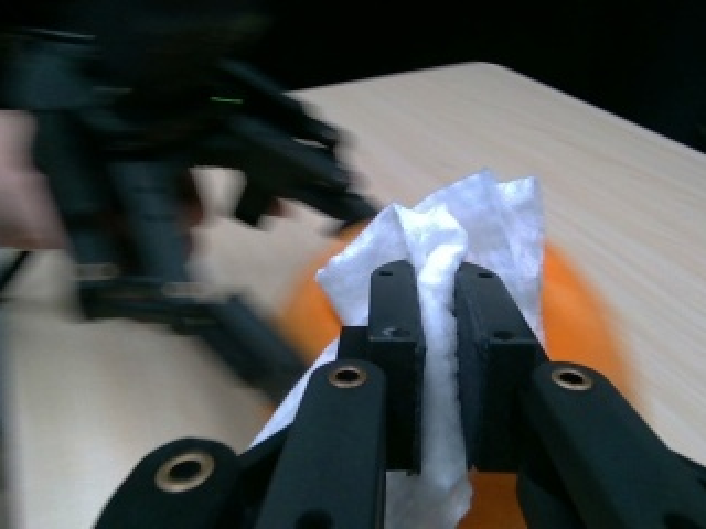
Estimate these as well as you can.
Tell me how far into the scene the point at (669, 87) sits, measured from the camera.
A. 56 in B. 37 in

A

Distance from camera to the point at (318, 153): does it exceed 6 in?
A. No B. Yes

B

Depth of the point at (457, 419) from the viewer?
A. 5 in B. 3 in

B

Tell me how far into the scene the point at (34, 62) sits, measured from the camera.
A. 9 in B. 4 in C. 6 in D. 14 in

C

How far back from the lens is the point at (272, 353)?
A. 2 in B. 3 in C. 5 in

C

